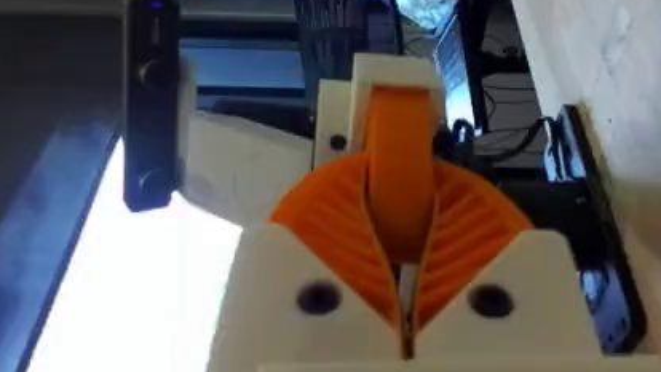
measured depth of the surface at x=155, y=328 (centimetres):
250
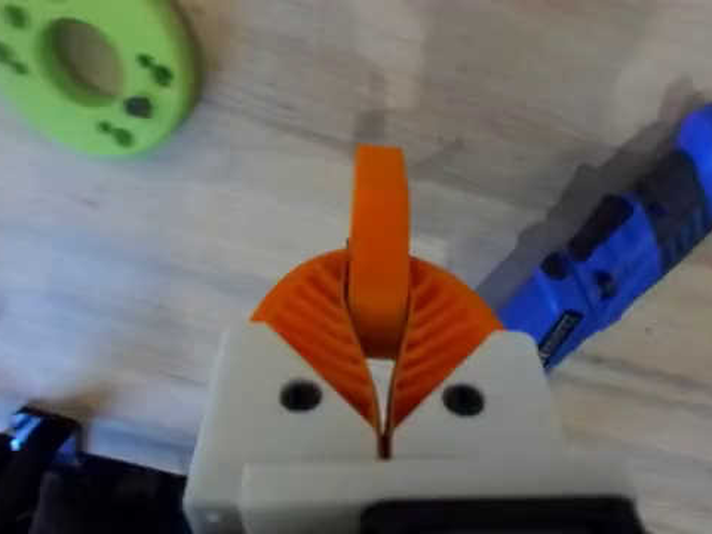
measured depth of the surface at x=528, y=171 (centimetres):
28
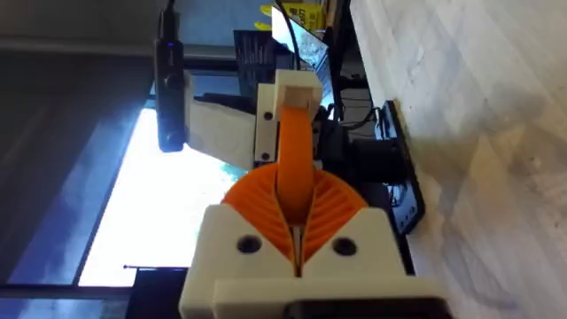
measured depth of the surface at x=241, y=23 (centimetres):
321
